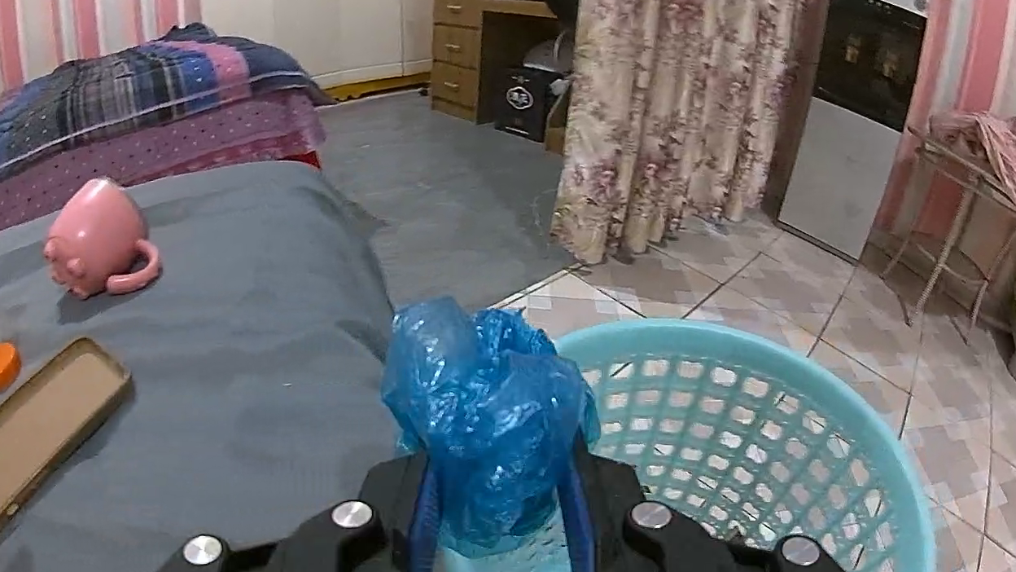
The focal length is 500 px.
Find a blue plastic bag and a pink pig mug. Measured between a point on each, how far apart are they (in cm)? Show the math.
Blue plastic bag: pixel (480, 389), depth ≈ 9.9 cm
Pink pig mug: pixel (96, 238), depth ≈ 28.1 cm
Difference across the image ≈ 29.8 cm
Depth difference = 28.1 − 9.9 = 18.2 cm
Total distance = √(difference across the image² + depth difference²) = √(29.8² + 18.2²) = 34.9 cm
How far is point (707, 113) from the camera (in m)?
1.190
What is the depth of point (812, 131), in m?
1.380
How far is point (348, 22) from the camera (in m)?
2.462
